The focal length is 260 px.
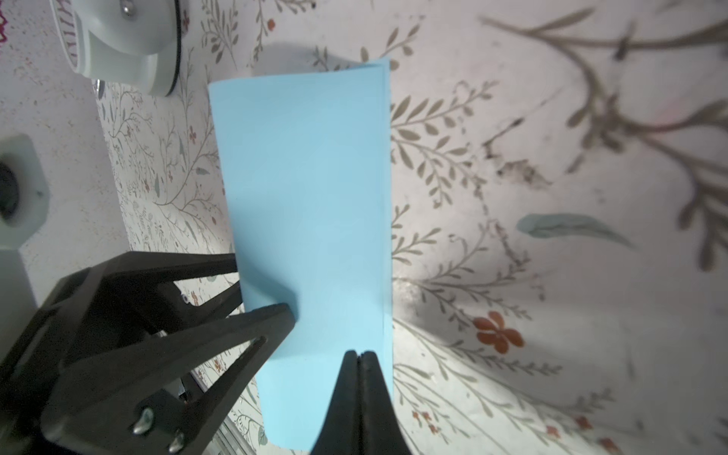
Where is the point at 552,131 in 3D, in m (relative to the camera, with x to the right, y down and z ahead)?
(0.050, -0.022, 0.067)

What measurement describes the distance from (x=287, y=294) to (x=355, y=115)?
88 mm

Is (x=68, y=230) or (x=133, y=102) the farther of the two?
(x=68, y=230)

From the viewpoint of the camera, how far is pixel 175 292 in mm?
152

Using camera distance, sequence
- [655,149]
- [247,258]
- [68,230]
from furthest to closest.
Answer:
1. [68,230]
2. [247,258]
3. [655,149]

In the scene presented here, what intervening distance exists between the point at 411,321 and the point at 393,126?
0.075m

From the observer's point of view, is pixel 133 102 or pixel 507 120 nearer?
pixel 507 120

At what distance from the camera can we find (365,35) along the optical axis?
96 mm

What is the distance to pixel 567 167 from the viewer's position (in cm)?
6.7

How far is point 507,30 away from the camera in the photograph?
0.069 metres

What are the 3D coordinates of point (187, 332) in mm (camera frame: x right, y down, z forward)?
(-73, 43, 105)

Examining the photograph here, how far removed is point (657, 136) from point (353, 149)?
0.084 metres

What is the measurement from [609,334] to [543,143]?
0.168 feet

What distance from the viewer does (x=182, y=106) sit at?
0.216 meters

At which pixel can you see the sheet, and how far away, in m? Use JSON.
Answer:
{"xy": [307, 177], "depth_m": 0.112}

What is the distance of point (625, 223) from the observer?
0.062m

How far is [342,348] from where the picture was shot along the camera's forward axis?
0.420 ft

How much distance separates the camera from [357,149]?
0.103m
